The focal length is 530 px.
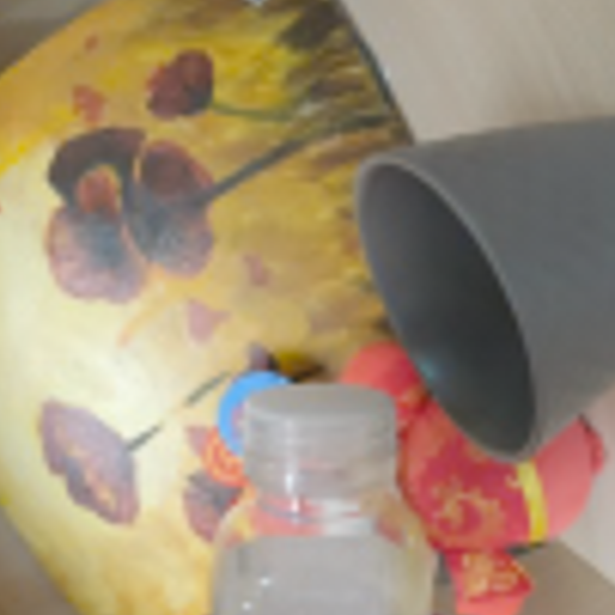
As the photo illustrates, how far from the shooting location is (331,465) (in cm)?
10.2

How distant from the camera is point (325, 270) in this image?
0.329 meters

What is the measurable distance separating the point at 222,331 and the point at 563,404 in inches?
10.13

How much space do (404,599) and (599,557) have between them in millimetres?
299

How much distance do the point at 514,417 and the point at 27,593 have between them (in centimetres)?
48.4

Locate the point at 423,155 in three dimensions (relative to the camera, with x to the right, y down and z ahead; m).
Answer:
(0.024, -0.033, 0.110)

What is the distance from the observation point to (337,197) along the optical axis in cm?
32.3

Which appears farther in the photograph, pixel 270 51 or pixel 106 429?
pixel 106 429

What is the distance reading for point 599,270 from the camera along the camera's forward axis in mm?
98

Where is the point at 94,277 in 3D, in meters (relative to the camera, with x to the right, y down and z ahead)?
(-0.140, -0.024, 0.334)

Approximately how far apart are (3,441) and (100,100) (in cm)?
26.1

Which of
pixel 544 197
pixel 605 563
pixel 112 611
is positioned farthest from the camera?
pixel 112 611

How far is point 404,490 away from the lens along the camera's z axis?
0.858 feet

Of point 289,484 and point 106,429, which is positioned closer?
point 289,484

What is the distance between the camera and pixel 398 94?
31.8 cm

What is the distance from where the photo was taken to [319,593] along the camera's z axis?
96mm

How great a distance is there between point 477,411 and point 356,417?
0.223 feet

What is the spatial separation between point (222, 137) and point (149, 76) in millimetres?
68

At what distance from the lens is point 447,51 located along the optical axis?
0.247 m

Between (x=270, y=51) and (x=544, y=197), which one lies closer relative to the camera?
(x=544, y=197)

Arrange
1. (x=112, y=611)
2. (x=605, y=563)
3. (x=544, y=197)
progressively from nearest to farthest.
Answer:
(x=544, y=197), (x=605, y=563), (x=112, y=611)

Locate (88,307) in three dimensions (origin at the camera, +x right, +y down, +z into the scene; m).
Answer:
(-0.146, -0.004, 0.338)

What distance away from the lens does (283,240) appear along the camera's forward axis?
0.327 m
